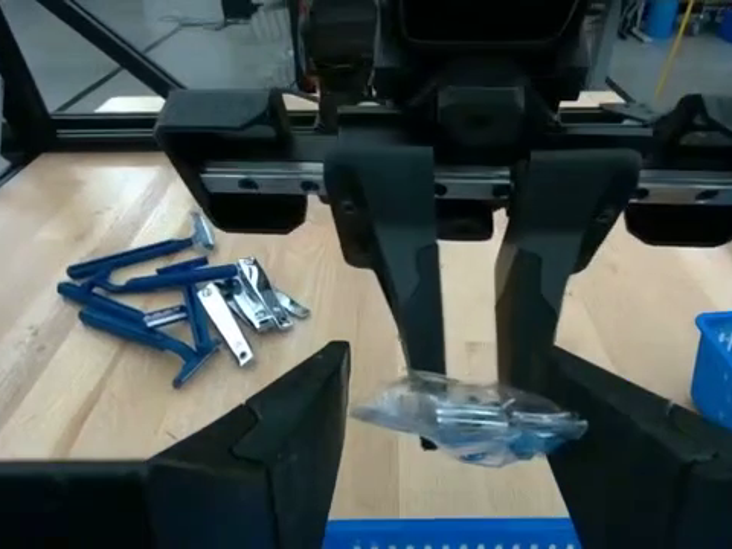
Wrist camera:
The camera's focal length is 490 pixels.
If the nail clippers at (252, 298) were slid straight up to the top edge of the photo, would it still be in the right half? -> No
For the T-shaped plastic razors at (153, 281) to be kept by the crop, which half of the frame should be trimmed off, left or right? -> Right
